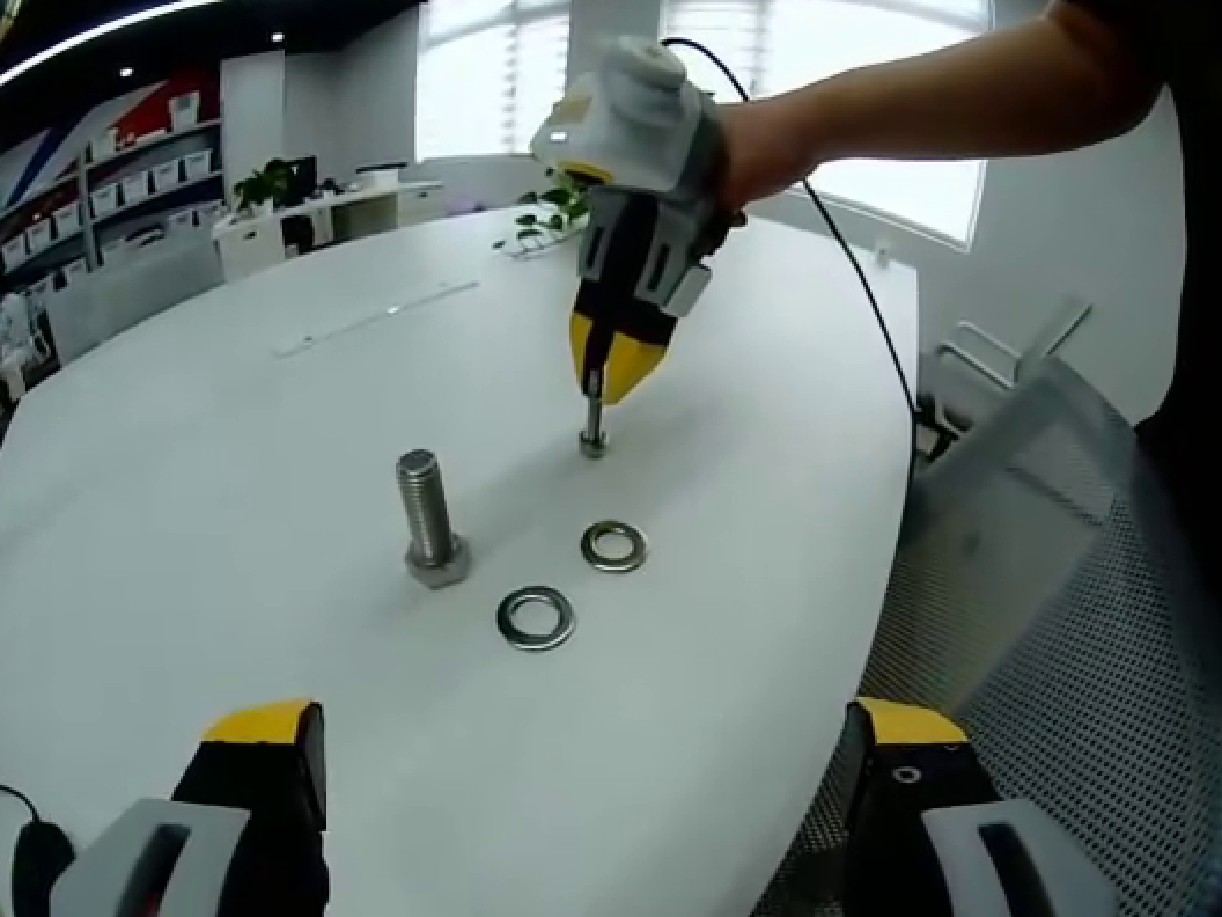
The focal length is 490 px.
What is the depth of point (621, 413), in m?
0.370
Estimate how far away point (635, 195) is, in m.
0.240
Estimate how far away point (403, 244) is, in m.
0.900
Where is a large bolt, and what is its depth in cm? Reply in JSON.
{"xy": [438, 556], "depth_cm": 23.1}
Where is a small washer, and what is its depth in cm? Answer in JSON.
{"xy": [598, 531], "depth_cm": 26.9}
